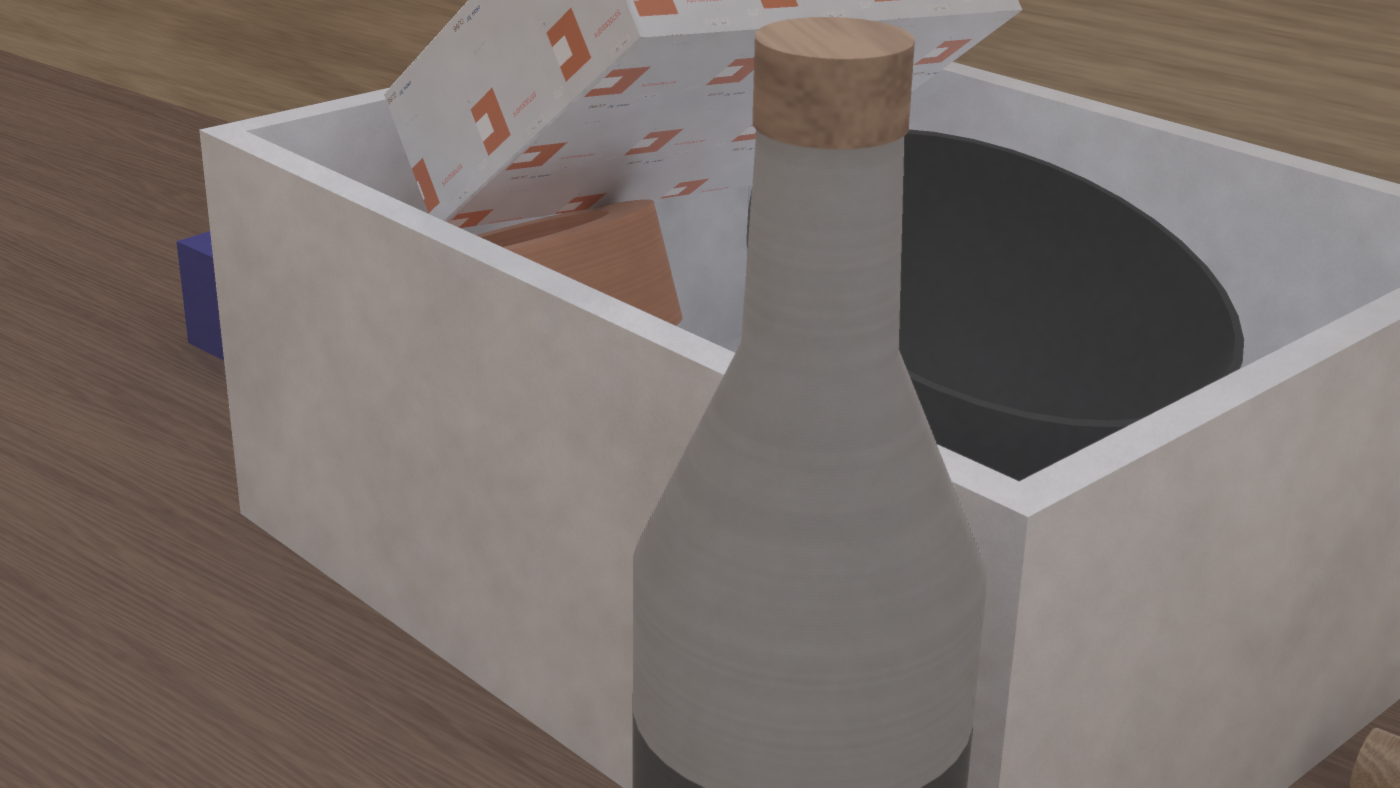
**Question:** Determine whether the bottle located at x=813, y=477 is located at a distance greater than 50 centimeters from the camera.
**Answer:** no

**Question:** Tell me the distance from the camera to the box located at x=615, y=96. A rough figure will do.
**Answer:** The camera is separated from the box located at x=615, y=96 by 64 centimeters.

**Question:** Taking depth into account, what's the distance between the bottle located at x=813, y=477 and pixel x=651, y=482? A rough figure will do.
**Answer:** In the real scene, the bottle located at x=813, y=477 and pixel x=651, y=482 are separated by 20 centimeters, point to point.

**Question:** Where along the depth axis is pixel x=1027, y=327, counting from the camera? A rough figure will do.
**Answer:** The distance from the camera to pixel x=1027, y=327 is 64 centimeters.

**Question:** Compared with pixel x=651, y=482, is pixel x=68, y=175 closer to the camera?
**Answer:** no

